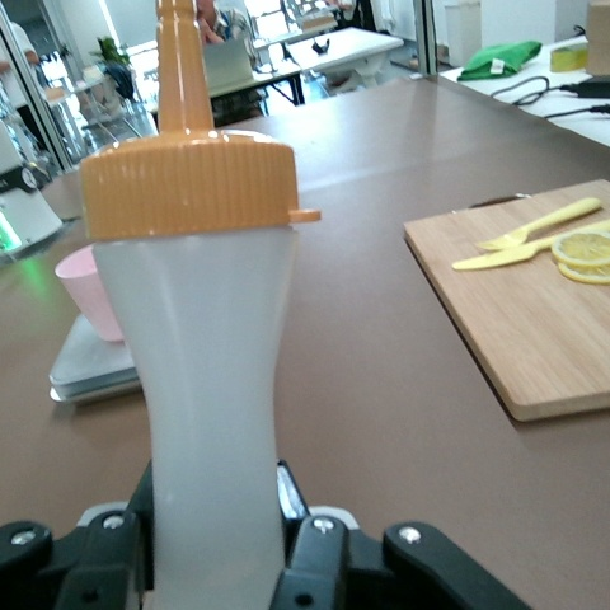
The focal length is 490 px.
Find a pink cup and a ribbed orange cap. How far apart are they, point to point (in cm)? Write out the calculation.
Pink cup: at (78, 273), depth ≈ 46.5 cm
Ribbed orange cap: at (193, 178), depth ≈ 9.5 cm
Gap across the image ≈ 15.8 cm
Depth gap = 46.5 - 9.5 = 37.0 cm
Straight-line distance = √(gap across the image² + depth gap²) = √(15.8² + 37.0²) = 40.2 cm
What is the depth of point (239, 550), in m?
0.11
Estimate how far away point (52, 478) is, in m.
0.41
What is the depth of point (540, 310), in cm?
40.4
